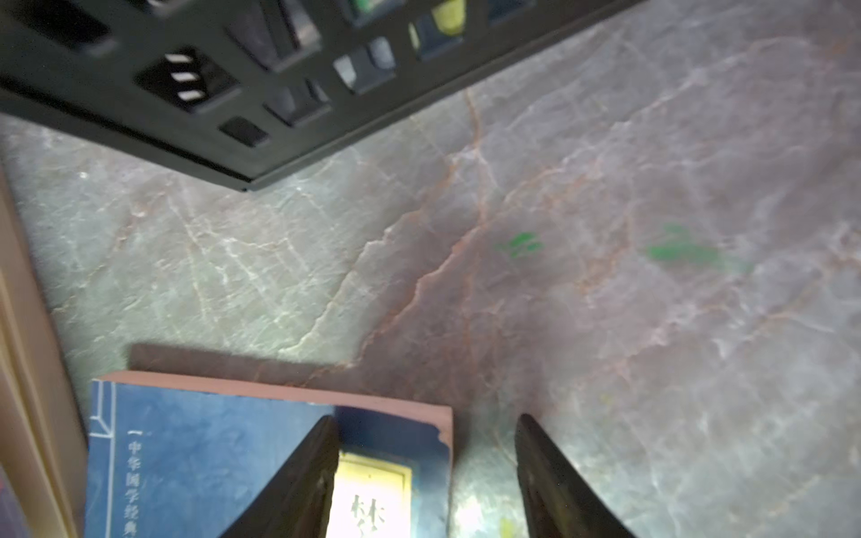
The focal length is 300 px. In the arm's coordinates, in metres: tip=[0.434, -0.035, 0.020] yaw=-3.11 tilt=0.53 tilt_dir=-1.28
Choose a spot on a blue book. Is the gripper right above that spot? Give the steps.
Blue book: pixel (193, 441)
Where the gripper would land: (427, 438)
Error right in the picture ≈ -0.081 m
Error up in the picture ≈ -0.006 m
Picture right, in the arm's axes = (cos(yaw), sin(yaw)) = (cos(-3.11), sin(-3.11)) = (-1.000, -0.032)
Picture up, in the arm's axes = (-sin(yaw), cos(yaw)) = (0.032, -1.000)
Move = error right × picture right + error up × picture up = -0.081 × (-1.000, -0.032) + (-0.006) × (0.032, -1.000) = (0.081, 0.009) m
Target = tip + move = (0.434, -0.035) + (0.081, 0.009) = (0.515, -0.026) m
Length of the move = √(0.081² + 0.009²) = 0.081 m
Lined up (within 0.02 m)? 0.081 ≥ 0.02, so no
